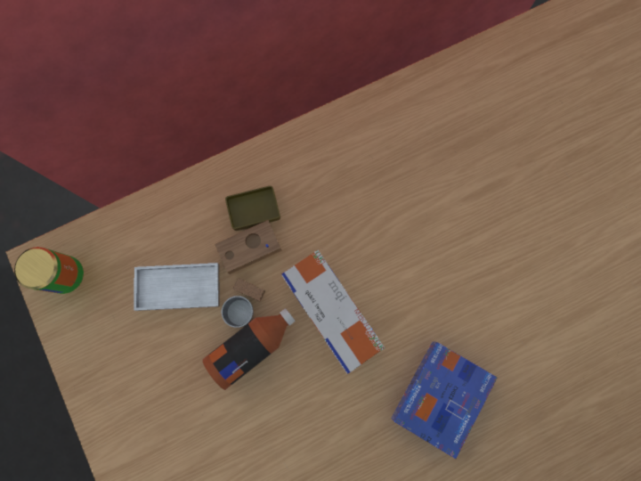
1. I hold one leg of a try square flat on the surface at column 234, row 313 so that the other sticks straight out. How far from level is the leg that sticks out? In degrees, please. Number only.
90
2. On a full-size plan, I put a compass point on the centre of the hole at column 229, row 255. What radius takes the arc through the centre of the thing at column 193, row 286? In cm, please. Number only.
12
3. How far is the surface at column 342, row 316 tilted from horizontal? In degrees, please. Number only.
0
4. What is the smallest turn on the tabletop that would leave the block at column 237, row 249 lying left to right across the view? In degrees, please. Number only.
25
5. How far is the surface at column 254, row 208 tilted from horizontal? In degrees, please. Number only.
0
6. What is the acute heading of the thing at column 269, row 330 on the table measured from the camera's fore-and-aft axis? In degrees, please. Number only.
50
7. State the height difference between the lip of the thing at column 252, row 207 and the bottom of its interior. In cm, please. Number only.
2
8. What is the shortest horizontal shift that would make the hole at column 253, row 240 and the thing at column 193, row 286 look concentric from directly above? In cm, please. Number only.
17
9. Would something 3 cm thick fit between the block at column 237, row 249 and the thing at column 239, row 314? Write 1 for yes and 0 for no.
1
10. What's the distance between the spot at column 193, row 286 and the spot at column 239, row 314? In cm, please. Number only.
11
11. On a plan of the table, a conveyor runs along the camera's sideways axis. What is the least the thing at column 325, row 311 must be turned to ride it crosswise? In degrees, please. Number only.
36
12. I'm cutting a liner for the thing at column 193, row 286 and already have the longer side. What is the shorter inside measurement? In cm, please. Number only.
7
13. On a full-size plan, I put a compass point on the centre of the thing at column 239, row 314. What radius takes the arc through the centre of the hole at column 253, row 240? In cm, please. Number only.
14
